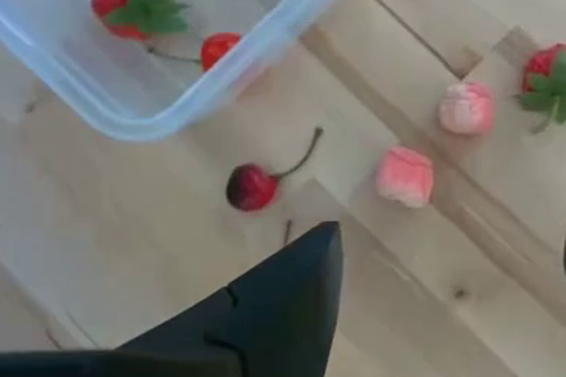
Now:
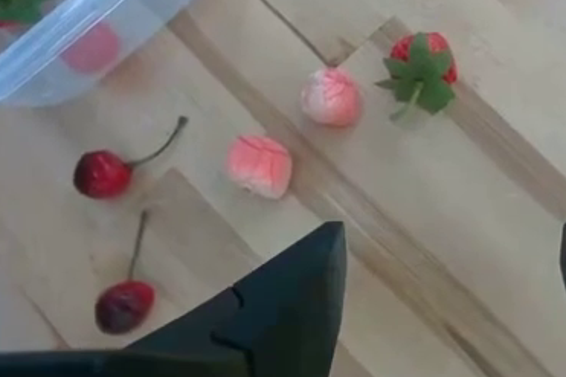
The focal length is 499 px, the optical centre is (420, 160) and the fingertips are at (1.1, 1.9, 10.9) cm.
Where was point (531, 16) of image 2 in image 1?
out of view
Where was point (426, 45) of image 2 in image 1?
out of view
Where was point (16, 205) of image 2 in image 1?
[165, 217]
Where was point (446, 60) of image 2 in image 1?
out of view
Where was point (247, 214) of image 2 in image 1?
[387, 222]
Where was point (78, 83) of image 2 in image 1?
[225, 102]
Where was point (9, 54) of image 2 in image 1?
[196, 90]
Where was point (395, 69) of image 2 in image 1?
[536, 83]
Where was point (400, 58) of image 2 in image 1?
[541, 73]
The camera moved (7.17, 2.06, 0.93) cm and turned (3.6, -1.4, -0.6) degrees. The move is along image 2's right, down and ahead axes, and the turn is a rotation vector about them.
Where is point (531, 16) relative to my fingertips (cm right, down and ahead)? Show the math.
Match in image 1: out of view, so can't triangulate
Depth by eye: about 25.8 cm
Right of the camera = (x - centre x) * depth / focal length = (531 - 420) * 25.8 / 499 = 5.7 cm
Down from the camera = (y - centre y) * depth / focal length = (16 - 160) * 25.8 / 499 = -7.4 cm
From the fingertips = (right, down, depth) - fingertips = (5.7, -7.4, 25.8) - (1.1, 1.9, 10.9) = (4.6, -9.3, 14.9) cm
Would closing now pinch that exact spot? no
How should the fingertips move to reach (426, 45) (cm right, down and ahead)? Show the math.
Match in image 1: out of view, so can't triangulate
Depth by eye: about 21.9 cm
Right of the camera = (x - centre x) * depth / focal length = (426 - 420) * 21.9 / 499 = 0.3 cm
Down from the camera = (y - centre y) * depth / focal length = (45 - 160) * 21.9 / 499 = -5.0 cm
From the fingertips = (right, down, depth) - fingertips = (0.3, -5.0, 21.9) - (1.1, 1.9, 10.9) = (-0.8, -6.9, 11.0) cm
Would closing now pinch that exact spot? no
